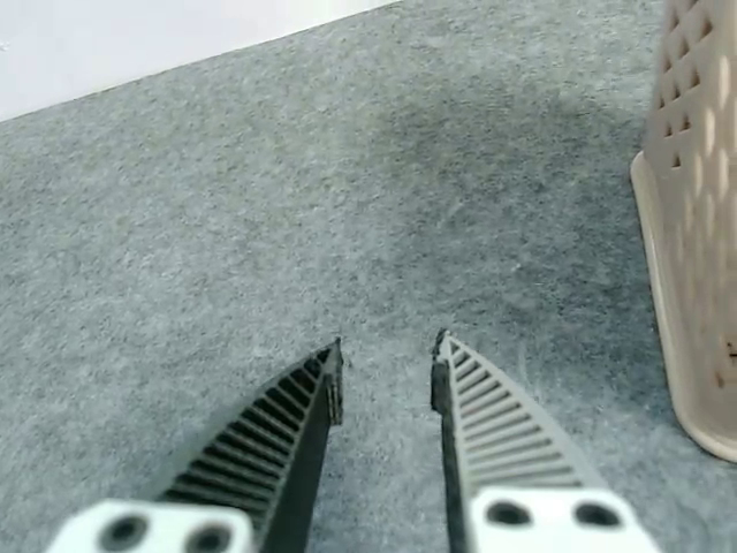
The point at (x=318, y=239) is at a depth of 26.6 centimeters.
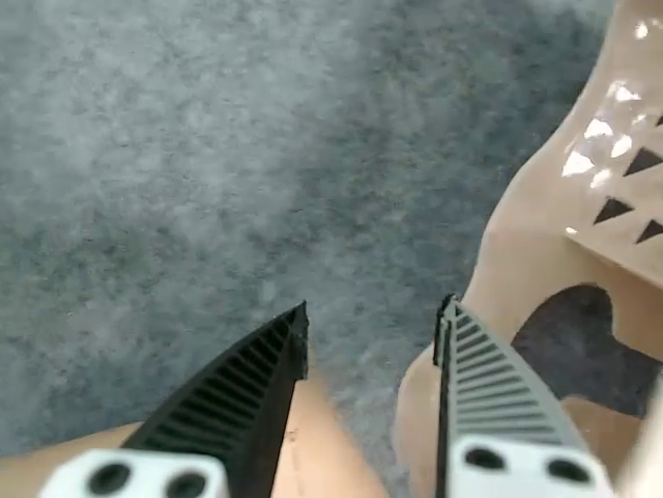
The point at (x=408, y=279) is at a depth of 17.6 centimeters.
